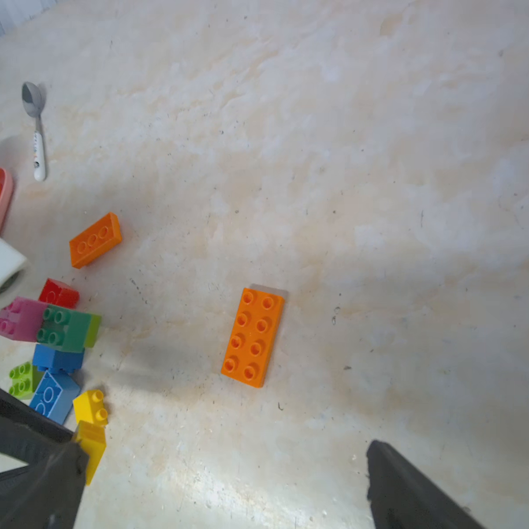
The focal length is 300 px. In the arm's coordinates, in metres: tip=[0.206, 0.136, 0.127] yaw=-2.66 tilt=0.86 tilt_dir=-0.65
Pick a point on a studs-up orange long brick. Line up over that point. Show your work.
Studs-up orange long brick: at (247, 349)
Where the gripper would land: (305, 412)
Error right in the picture: about -0.035 m
Error up in the picture: about 0.039 m
Picture right, in the arm's axes = (cos(yaw), sin(yaw)) = (cos(-2.66), sin(-2.66)) = (-0.886, -0.463)
Picture up, in the arm's axes = (-sin(yaw), cos(yaw)) = (0.463, -0.886)
Move = error right * picture right + error up * picture up = -0.035 * (-0.886, -0.463) + 0.039 * (0.463, -0.886) = (0.049, -0.018) m
New position = tip + move = (0.206, 0.136) + (0.049, -0.018) = (0.255, 0.118) m
Length of the move = sqrt(0.049^2 + (-0.018)^2) = 0.052 m
Lined up to begin with (within 0.02 m)? 0.052 >= 0.02, so no
